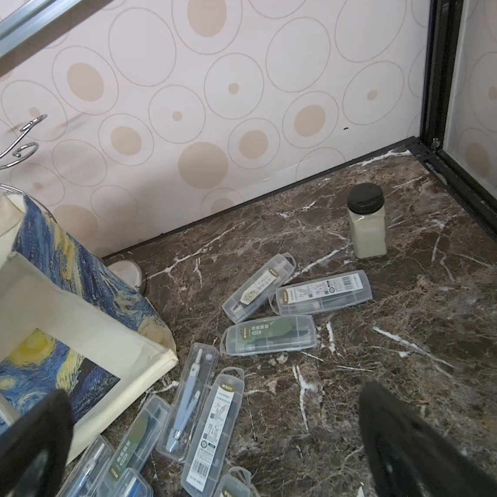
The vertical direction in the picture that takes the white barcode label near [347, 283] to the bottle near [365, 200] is up.
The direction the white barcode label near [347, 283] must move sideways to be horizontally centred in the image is left.
